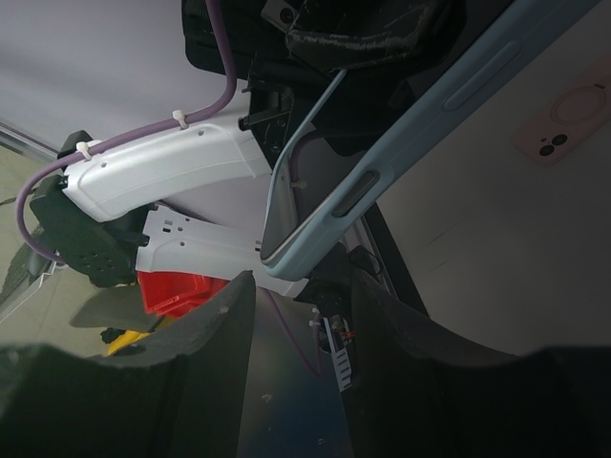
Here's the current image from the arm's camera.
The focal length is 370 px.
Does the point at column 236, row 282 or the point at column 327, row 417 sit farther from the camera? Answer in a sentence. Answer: The point at column 327, row 417 is the more distant one.
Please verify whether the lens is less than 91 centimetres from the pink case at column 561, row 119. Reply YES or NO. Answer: YES
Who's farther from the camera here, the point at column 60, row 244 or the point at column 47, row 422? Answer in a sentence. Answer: The point at column 60, row 244 is further away.
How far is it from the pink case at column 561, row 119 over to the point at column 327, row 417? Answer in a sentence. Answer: It's about 49.5 centimetres.
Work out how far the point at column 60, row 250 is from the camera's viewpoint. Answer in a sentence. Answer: It's 34.3 centimetres away.
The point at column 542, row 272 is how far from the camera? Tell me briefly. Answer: Maybe 40.7 centimetres.
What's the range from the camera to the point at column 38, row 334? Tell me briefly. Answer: 225.3 centimetres from the camera.
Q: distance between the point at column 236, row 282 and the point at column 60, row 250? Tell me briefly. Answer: Straight line: 29.5 centimetres.
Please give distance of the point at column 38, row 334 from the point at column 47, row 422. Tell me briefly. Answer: Roughly 280.5 centimetres.
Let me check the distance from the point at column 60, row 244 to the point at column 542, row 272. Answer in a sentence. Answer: That's roughly 49.1 centimetres.
